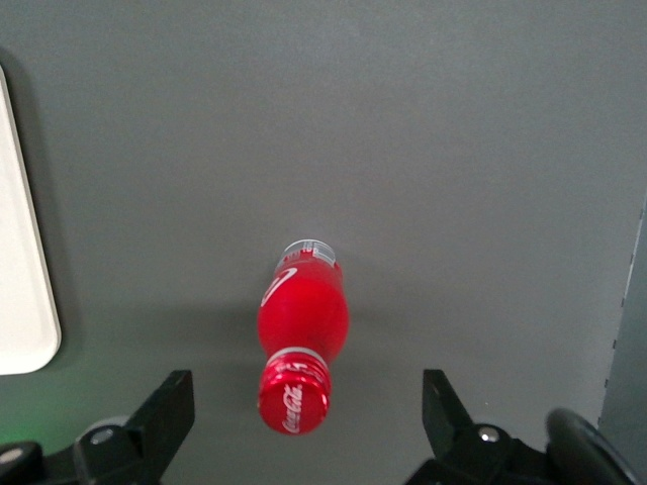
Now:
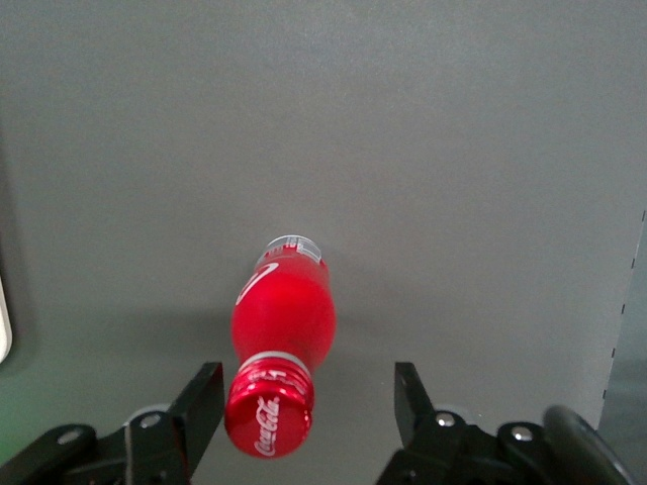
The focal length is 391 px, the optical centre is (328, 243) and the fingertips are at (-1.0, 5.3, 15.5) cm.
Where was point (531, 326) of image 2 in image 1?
[534, 320]
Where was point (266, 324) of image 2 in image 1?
[288, 324]
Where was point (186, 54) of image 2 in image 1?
[206, 76]
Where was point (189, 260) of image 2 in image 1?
[215, 263]
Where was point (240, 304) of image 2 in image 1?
[264, 306]
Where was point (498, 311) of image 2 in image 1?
[503, 307]
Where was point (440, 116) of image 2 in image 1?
[443, 126]
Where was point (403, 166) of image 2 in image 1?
[410, 173]
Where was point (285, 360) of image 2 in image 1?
[306, 354]
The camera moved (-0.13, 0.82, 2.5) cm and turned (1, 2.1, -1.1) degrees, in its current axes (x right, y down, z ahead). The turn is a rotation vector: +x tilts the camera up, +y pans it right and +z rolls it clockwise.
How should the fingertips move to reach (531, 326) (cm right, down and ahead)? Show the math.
Match in image 1: (534, 320)
Lens distortion: small
With the camera's turn undone = (534, 320) rotated by (-1, -2.1, 1.1) degrees = (515, 329)
Parallax in x = 515 - 531 = -16 px
Pixels from centre = 515 - 328 = 187 px
Depth = (focal length · move right - pixels from centre · move ahead) / parallax = (391 · (-0.13) - 187 · 2.5) / (-16) = (-50.83 - 467.5) / (-16) = -518.33 / (-16) = 32.4 cm
Right of the camera ≈ 17.0 cm
Down from the camera ≈ 7.0 cm
From the fingertips = (right, down, depth) - fingertips = (17.0, 7.0, 32.4) - (-1.0, 5.3, 15.5) = (18.0, 1.7, 16.9) cm
Between the fingers? no
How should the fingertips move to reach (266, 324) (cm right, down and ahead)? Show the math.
Match in image 1: (288, 324)
Lens distortion: small
With the camera's turn undone = (288, 324) rotated by (-1, -2.1, 1.1) degrees = (272, 331)
Parallax in y = 331 - 324 = 7 px, too small to triangulate
Estimated depth ≈ 15.7 cm
Right of the camera = (x - centre x) · depth / focal length = (266 - 328) · 15.7 / 391 = -2.5 cm
Down from the camera = (y - centre y) · depth / focal length = (324 - 243) · 15.7 / 391 = 3.3 cm
From the fingertips = (right, down, depth) - fingertips = (-2.5, 3.3, 15.7) - (-1.0, 5.3, 15.5) = (-1.5, -2.0, 0.2) cm
Between the fingers? no
